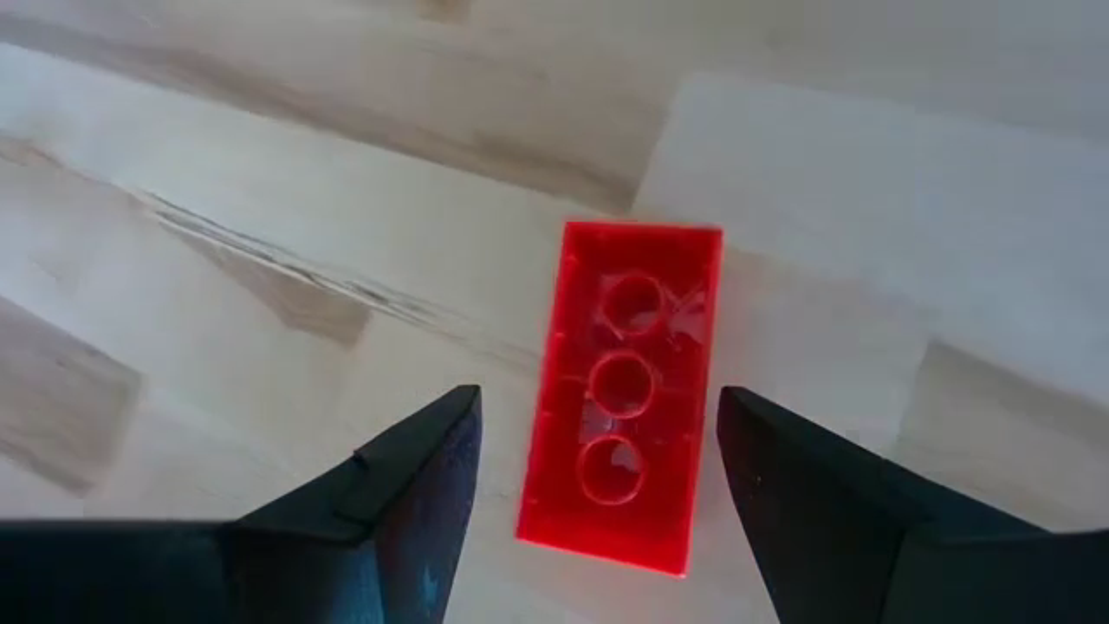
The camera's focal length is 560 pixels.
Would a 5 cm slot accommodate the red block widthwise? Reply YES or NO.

YES

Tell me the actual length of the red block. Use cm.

6.2 cm

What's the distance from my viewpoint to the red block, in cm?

10.2 cm

